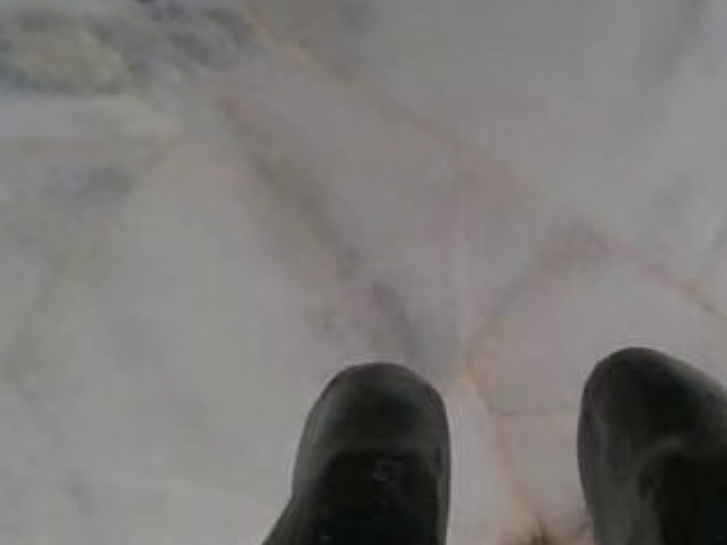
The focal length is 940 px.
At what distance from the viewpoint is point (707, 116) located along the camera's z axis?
2.351ft

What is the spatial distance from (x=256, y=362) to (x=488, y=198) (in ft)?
0.71

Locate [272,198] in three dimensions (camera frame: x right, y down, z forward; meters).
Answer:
(-0.070, -0.056, 0.760)

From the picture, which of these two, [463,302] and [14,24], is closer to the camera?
[463,302]

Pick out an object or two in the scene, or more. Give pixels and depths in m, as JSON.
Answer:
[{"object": "floor", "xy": [58, 215], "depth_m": 0.795}]

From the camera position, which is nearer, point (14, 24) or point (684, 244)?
point (684, 244)

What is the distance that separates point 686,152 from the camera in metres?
0.71

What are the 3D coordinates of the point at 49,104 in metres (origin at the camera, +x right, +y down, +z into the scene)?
(-0.262, -0.139, 0.834)

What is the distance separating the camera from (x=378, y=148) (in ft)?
2.49

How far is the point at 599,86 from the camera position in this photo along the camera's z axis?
0.74m

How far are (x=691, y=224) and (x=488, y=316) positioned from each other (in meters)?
0.17

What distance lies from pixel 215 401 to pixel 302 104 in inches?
9.79

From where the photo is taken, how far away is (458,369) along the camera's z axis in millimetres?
693

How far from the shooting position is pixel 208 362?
28.75 inches

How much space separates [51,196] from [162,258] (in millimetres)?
116

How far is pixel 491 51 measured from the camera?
2.534 ft

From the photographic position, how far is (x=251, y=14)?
0.82 m
